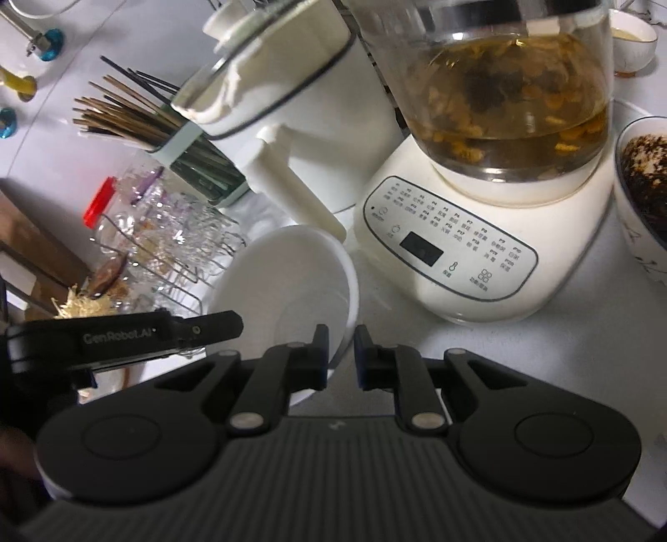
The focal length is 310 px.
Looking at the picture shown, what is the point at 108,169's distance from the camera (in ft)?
1.314

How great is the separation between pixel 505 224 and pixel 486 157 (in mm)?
46

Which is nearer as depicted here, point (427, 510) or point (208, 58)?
point (427, 510)

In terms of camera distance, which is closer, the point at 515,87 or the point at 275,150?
the point at 515,87

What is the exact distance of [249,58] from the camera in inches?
6.33

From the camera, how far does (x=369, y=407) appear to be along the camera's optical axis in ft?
0.641

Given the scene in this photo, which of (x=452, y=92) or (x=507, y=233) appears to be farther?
(x=507, y=233)

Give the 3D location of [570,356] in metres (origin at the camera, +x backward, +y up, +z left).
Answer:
(-0.144, -0.063, -0.145)

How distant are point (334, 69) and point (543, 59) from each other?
15.4cm

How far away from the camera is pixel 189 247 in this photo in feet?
0.924

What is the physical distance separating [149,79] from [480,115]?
1.360 feet

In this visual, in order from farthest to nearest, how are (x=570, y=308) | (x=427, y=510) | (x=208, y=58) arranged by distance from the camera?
(x=208, y=58) > (x=570, y=308) > (x=427, y=510)

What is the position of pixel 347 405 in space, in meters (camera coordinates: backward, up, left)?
(-0.205, -0.108, -0.007)

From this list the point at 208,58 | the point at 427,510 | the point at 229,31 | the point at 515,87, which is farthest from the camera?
the point at 208,58

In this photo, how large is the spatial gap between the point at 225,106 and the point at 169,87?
23.6 centimetres

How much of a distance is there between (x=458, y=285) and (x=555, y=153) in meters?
0.097

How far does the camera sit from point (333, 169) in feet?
0.831

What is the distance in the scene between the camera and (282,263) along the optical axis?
0.625ft

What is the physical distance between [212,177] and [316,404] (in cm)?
32.7

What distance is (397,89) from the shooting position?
170 millimetres

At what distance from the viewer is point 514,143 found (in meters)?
0.140

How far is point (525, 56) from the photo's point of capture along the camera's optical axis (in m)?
0.097

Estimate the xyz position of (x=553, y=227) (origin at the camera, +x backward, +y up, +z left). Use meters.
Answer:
(-0.155, 0.018, -0.132)
